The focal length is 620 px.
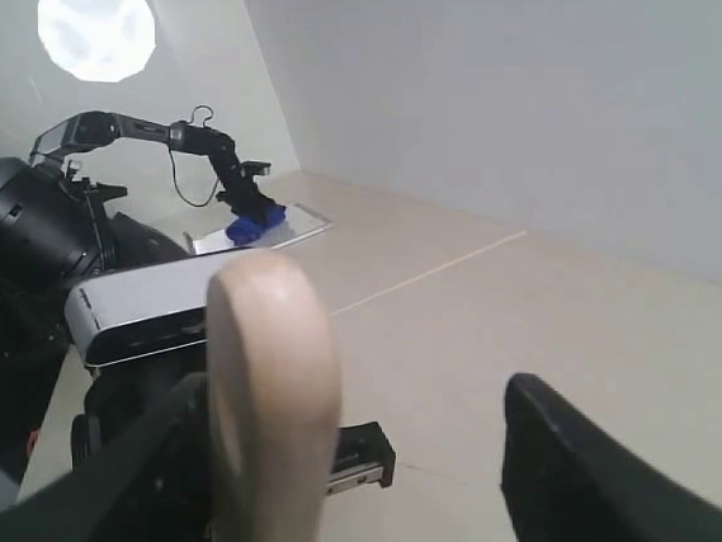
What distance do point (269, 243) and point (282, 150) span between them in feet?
2.82

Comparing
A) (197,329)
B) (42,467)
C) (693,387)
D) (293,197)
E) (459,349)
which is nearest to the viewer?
(197,329)

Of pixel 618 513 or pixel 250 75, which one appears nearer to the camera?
pixel 618 513

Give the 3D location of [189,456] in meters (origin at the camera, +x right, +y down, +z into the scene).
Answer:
(-0.027, 0.029, 0.100)

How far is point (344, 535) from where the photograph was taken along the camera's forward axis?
0.45 m

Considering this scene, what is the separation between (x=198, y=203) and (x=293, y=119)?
0.40m

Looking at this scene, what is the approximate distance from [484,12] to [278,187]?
1195 millimetres

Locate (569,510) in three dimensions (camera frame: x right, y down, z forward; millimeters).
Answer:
(29, 34, 90)

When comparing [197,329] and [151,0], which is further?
[151,0]

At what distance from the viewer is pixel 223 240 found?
1.46m

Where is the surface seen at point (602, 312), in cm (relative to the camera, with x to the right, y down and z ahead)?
(23.8, 4.1, 62.3)

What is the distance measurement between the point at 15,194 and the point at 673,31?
51.6 cm

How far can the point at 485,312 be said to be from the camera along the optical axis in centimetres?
70.1

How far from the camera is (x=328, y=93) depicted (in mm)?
1491

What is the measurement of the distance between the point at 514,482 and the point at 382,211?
3.757 ft

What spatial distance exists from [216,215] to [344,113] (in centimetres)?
54.5

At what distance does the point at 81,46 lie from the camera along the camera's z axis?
1.82m

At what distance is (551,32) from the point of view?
0.67m

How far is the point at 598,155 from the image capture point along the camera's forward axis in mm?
683

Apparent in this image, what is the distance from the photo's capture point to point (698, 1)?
0.50 m

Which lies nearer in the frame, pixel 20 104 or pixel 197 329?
pixel 197 329

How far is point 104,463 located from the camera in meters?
0.09

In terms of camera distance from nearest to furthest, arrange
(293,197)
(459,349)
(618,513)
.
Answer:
(618,513) → (459,349) → (293,197)
